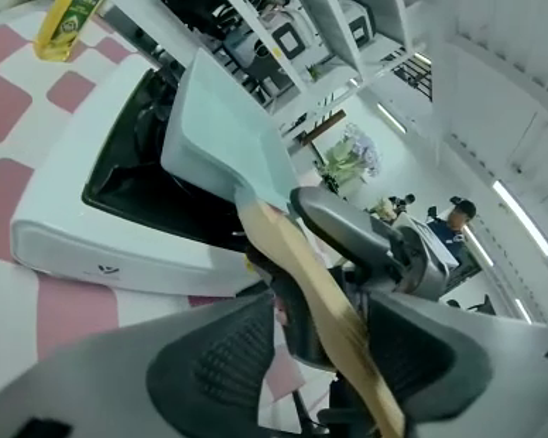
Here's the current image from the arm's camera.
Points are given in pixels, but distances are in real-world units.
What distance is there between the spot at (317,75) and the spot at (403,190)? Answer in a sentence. The distance of the spot at (317,75) from the spot at (403,190) is about 3.74 m.
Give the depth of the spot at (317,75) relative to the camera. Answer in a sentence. The photo places the spot at (317,75) at a depth of 1.45 m.
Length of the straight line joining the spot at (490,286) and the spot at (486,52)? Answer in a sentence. The straight-line distance between the spot at (490,286) and the spot at (486,52) is 4.78 m.
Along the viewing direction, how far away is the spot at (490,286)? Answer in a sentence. The depth of the spot at (490,286) is 3.19 m.
